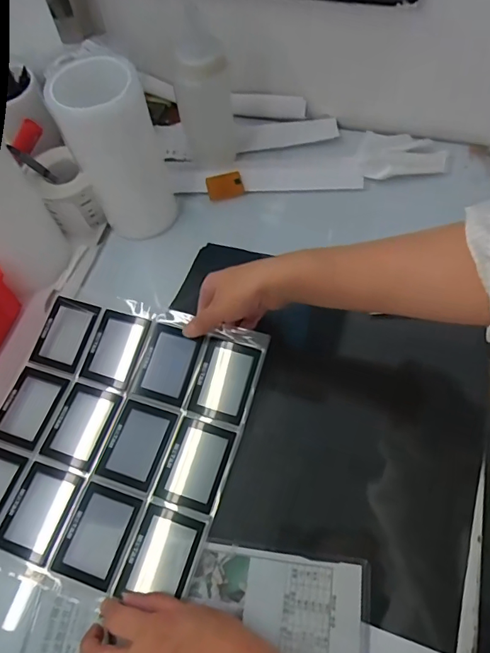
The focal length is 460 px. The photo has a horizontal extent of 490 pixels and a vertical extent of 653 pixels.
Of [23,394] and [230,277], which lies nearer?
[230,277]

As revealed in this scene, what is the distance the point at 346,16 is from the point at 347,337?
40.9cm

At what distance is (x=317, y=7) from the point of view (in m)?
0.570

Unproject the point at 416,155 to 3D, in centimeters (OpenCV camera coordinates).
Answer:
(23.6, -23.5, 63.1)

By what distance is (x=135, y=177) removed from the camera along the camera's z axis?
0.600 meters

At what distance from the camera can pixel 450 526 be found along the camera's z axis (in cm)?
56.5

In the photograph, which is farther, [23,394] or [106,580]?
[23,394]

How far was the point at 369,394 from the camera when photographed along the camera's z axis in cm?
63.1

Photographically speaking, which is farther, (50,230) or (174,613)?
(50,230)

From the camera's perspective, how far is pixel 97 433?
1.651ft

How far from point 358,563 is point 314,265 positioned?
0.921ft

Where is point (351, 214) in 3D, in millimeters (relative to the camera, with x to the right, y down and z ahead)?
(154, -163, 663)

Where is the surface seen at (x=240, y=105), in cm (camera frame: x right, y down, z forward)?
(-0.6, -34.4, 71.1)

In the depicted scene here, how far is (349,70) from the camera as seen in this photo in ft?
2.093

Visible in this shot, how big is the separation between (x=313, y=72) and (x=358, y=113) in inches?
3.83

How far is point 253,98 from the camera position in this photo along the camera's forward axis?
700 millimetres

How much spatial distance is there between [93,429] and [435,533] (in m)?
0.439

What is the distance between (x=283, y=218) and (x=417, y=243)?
1.031ft

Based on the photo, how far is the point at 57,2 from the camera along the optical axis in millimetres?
632

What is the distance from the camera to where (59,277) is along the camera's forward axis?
0.633 metres

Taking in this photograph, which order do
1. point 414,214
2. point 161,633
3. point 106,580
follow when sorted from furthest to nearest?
1. point 414,214
2. point 106,580
3. point 161,633

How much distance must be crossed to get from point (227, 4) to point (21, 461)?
611 millimetres

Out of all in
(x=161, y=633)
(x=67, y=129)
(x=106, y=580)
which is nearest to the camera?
(x=161, y=633)
